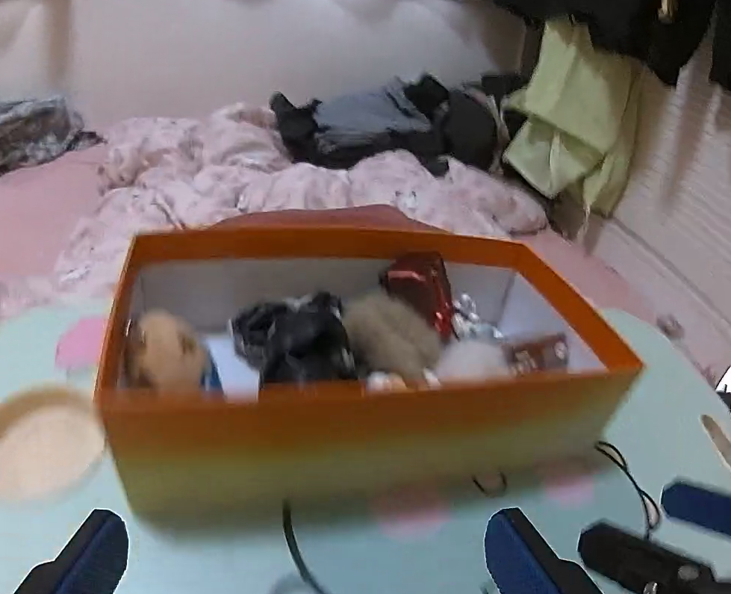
Could you figure out which of the surface at (358, 503) and the surface at (614, 194) is farther away? Answer in JSON.
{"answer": "surface at (614, 194)"}
how far apart the surface at (580, 86) and the surface at (614, 194)
Report lengths in cm. Roughly is fine. Answer in JSON.
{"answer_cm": 25}
Need to know the nearer one: the surface at (332, 533) or the surface at (97, 341). Answer in JSON.
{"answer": "surface at (332, 533)"}
What is the direct line distance between the surface at (97, 341) and the surface at (358, 503)? Report lengths in cm. Roughly is fine. Answer in JSON.
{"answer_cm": 16}
i need the depth for the surface at (290, 72)
Report lengths in cm. Roughly is fine. Answer in JSON.
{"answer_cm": 113}
Ranking the surface at (60, 459) and the surface at (580, 86) by distance from the camera, which comes out farther? Answer in JSON.
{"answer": "surface at (580, 86)"}
Find the real distance, not the image one, between the surface at (60, 459) and the surface at (290, 72). Report lengths in cm. Roughly is fine. Answer in JSON.
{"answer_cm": 119}
